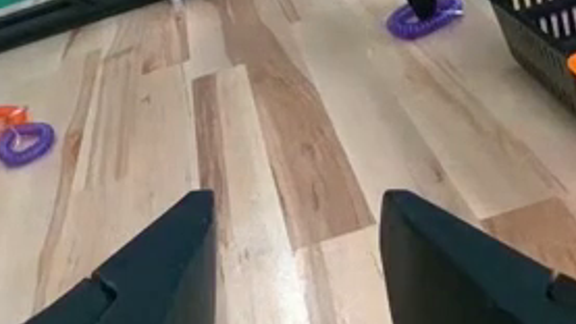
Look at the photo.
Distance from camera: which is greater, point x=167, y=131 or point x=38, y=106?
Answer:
point x=38, y=106
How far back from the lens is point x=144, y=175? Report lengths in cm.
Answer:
approximately 43.5 cm
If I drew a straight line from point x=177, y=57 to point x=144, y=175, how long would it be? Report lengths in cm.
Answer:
approximately 17.2 cm
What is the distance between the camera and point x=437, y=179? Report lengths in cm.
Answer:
approximately 35.5 cm
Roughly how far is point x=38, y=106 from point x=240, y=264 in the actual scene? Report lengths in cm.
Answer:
approximately 31.1 cm
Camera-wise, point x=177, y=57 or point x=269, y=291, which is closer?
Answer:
point x=269, y=291
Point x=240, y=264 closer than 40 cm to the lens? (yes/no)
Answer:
yes
